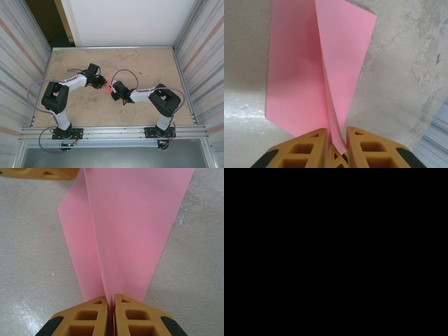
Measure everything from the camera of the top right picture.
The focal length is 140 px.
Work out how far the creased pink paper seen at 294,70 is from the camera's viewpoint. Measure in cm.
Approximately 10.7 centimeters.
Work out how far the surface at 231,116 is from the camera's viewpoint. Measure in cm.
Approximately 9.6 centimeters.
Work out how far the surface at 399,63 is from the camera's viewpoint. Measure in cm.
Approximately 20.4 centimeters.
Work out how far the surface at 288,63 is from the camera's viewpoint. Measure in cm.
Approximately 10.2 centimeters.
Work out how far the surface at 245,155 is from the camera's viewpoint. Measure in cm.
Approximately 11.5 centimeters.
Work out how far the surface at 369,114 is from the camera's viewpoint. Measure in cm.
Approximately 21.4 centimeters.
